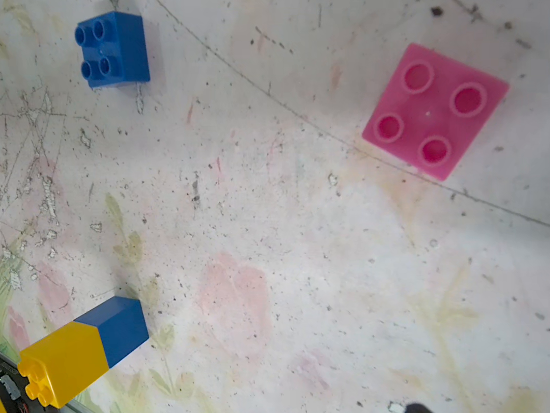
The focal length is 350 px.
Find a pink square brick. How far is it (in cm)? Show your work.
Pixel: (439, 100)
Endpoints: (387, 86), (477, 134)
Size in pixels = sqrt((477 - 387)^2 + (134 - 86)^2) = 102 px
Actual size: about 3.2 cm
Depth = focal length * actual size / size in pixels = 350 * 3.2 / 102 = 11.0 cm
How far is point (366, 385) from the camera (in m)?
0.180
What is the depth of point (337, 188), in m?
0.159
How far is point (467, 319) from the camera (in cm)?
14.4
